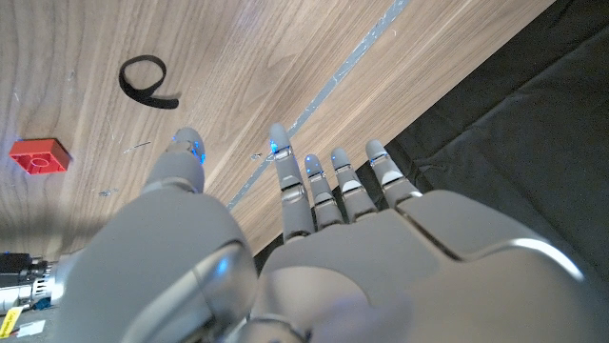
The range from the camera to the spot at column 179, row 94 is 25.9cm.
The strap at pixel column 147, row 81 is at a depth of 23.5cm.
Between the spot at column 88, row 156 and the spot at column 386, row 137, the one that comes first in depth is the spot at column 88, row 156.
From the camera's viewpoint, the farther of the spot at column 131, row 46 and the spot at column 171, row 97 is the spot at column 171, row 97.
